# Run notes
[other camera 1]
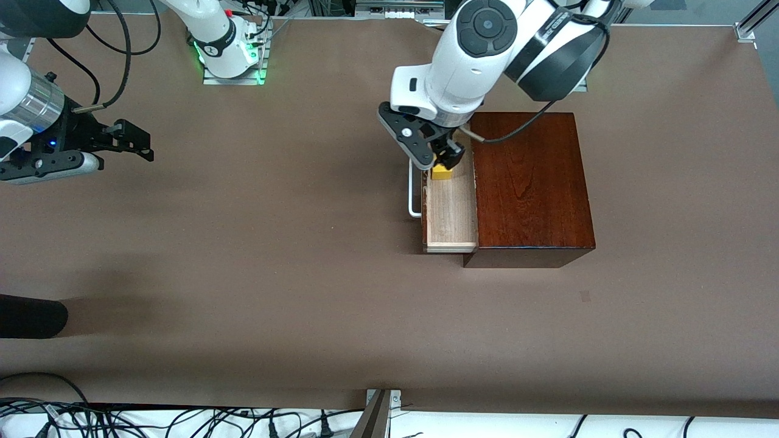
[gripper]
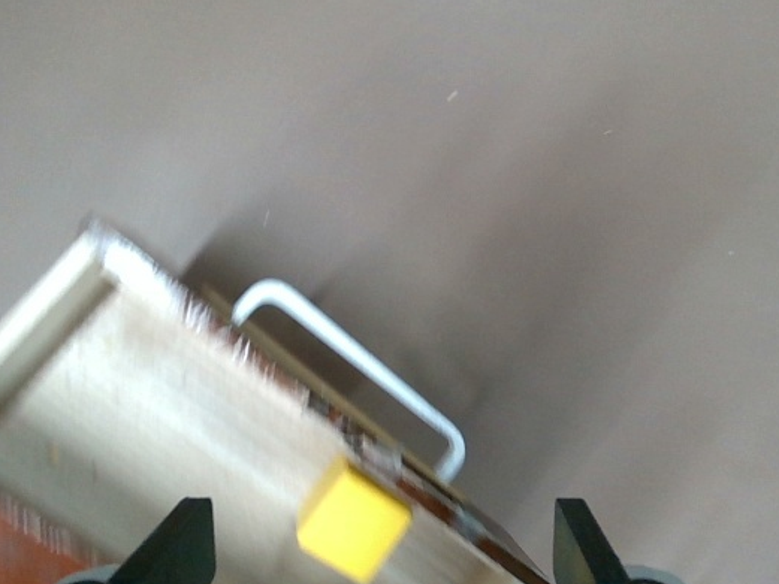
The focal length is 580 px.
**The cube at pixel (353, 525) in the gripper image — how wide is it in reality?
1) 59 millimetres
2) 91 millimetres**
1) 59 millimetres

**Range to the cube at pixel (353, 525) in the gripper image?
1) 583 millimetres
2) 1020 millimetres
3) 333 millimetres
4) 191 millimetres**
3) 333 millimetres

